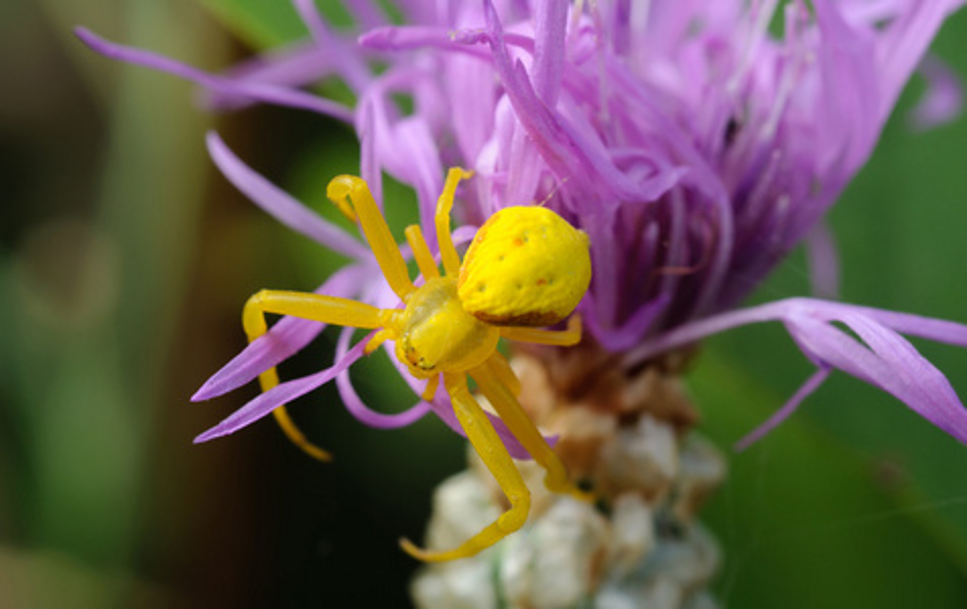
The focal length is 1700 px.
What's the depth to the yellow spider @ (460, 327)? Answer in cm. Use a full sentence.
Looking through the camera, the yellow spider @ (460, 327) is about 6.2 centimetres away.

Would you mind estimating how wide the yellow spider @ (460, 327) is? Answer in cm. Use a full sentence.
The real width of the yellow spider @ (460, 327) is roughly 1.3 centimetres.

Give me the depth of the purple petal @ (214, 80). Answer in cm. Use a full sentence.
As far as I can tell, the purple petal @ (214, 80) is 6.9 centimetres from the camera.

